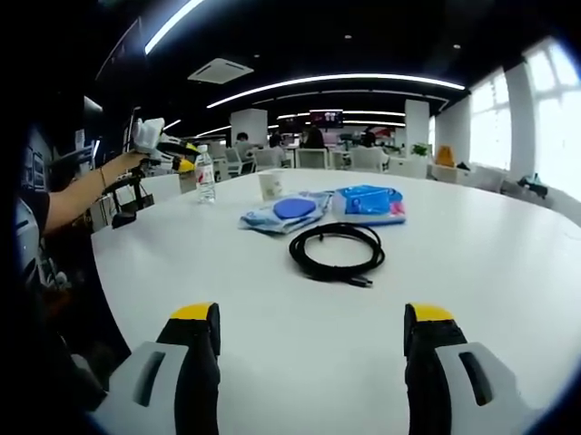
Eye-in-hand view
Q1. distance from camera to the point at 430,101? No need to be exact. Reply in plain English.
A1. Approximately 140 inches.

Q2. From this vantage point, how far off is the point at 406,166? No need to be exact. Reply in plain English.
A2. Approximately 111 inches.

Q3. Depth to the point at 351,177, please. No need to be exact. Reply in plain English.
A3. The point at 351,177 sits about 35 inches away.

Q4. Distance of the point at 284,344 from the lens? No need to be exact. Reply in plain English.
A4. The point at 284,344 sits about 5 inches away.

